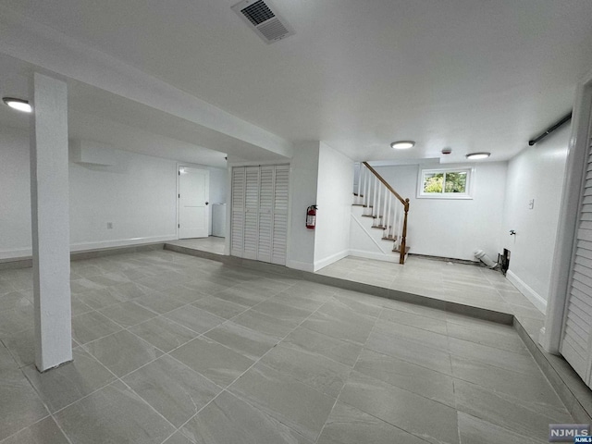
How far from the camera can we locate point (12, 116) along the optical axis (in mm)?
3230

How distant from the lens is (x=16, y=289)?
2949mm

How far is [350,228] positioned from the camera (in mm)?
5309

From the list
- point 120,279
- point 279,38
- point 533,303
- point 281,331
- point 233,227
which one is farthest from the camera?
point 233,227

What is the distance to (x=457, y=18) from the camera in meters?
1.25

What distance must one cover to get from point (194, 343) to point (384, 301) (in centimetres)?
238

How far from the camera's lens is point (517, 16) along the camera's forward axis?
121cm

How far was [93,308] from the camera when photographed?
255cm

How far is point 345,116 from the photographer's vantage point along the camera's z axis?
2.66 m

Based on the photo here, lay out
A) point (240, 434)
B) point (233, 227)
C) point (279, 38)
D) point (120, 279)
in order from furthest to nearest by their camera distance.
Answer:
point (233, 227)
point (120, 279)
point (279, 38)
point (240, 434)

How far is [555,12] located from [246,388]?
9.25 ft

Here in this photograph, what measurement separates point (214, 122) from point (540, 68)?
2.87 metres

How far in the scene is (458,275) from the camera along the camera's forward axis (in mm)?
4047

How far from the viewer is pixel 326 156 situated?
13.1 feet

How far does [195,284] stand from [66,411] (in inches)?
84.2

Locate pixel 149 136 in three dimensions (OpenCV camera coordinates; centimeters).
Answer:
(-257, -150, 396)

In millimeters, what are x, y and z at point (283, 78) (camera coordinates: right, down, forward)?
(-106, -1220, 1916)

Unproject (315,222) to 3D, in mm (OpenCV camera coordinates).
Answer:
(337, 8, 3832)

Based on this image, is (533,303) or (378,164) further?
(378,164)

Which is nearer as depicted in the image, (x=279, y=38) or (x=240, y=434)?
(x=240, y=434)

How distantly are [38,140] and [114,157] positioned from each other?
4.21 m

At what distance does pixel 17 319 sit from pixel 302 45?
11.9ft
